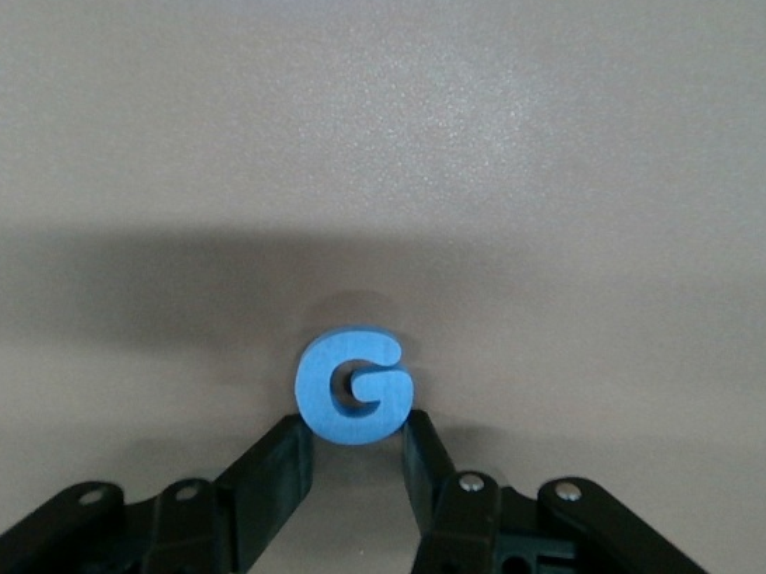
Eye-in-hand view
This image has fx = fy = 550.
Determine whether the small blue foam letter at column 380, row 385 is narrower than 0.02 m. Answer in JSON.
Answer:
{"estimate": false}
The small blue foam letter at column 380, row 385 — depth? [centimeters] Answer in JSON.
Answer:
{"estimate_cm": 14.4}
